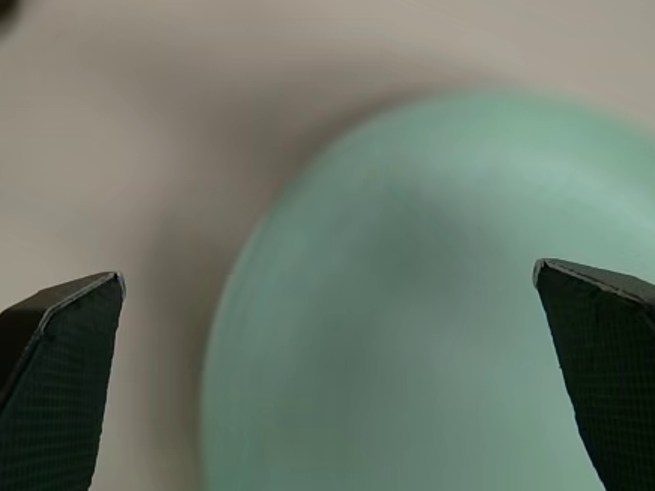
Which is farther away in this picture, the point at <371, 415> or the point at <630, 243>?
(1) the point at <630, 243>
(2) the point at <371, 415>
(1)
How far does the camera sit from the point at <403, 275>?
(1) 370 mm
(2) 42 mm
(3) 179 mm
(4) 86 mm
(3)
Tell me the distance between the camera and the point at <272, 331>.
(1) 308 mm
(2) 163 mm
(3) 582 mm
(2)
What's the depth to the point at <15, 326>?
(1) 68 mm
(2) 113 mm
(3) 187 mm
(1)
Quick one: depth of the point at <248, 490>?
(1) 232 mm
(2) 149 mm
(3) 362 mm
(2)
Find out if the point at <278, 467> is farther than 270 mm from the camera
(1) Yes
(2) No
(2)
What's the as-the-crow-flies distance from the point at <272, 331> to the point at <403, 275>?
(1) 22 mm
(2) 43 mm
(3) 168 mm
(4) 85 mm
(2)
